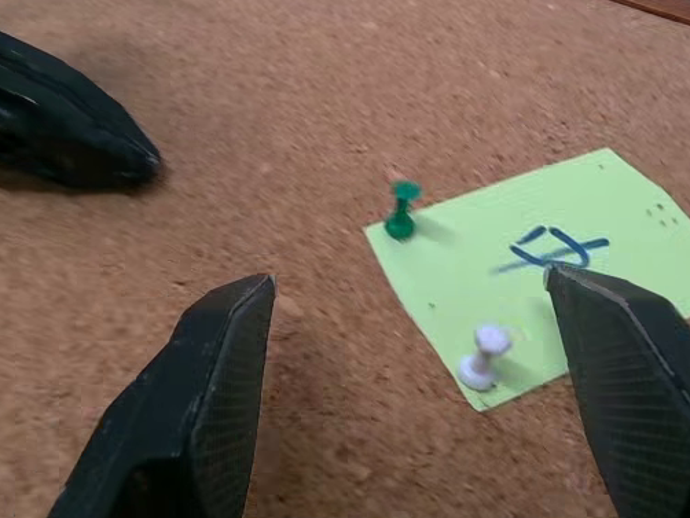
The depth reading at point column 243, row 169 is 14.9 cm.
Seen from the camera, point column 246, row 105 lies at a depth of 16.9 cm.
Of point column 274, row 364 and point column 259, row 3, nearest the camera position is point column 274, row 364.
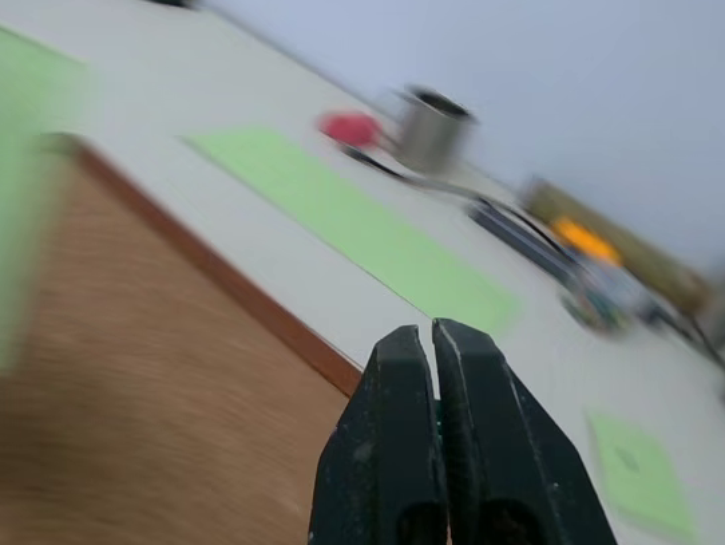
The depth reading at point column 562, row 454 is 6.5 cm.
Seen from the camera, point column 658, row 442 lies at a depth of 35.8 cm.
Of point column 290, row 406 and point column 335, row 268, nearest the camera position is point column 290, row 406.
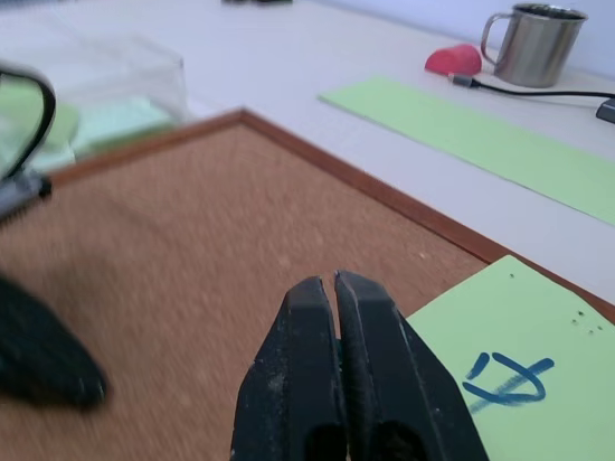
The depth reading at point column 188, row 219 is 24.5 cm.
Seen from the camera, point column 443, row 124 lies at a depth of 40.3 cm.
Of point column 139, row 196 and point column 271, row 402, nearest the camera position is point column 271, row 402.
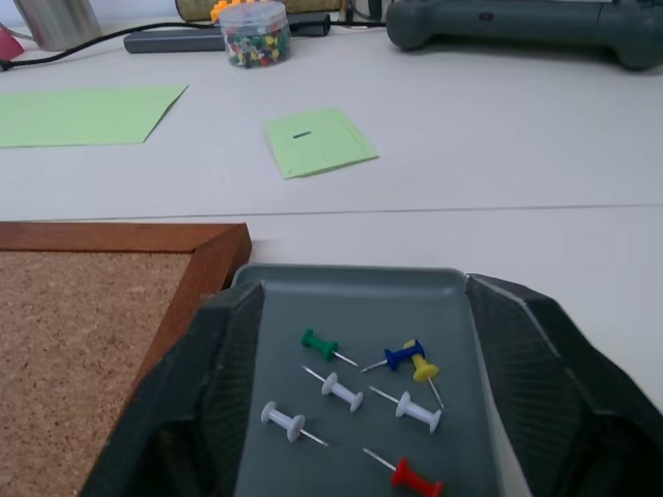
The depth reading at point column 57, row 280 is 17.3 cm.
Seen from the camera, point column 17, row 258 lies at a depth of 18.5 cm.
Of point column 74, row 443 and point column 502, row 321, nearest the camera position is point column 502, row 321.
